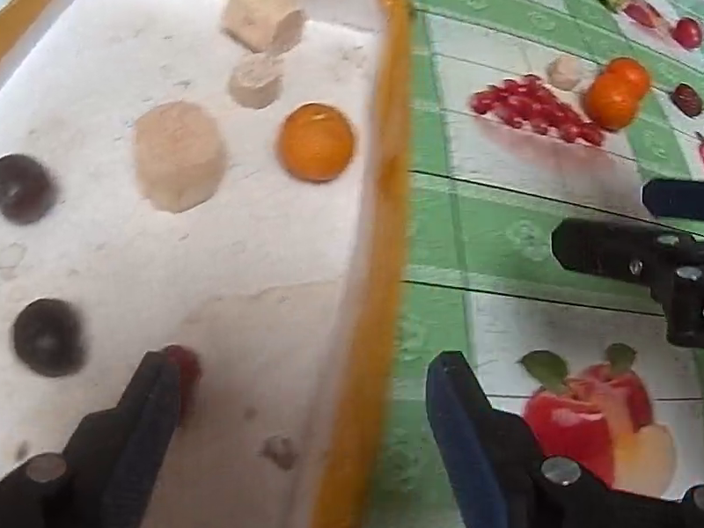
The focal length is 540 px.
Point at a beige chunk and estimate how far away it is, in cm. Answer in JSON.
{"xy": [179, 150], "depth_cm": 19.5}
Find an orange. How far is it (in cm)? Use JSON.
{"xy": [316, 146], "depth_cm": 21.4}
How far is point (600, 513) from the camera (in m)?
0.063
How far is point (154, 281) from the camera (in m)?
0.193
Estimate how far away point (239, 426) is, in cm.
16.7
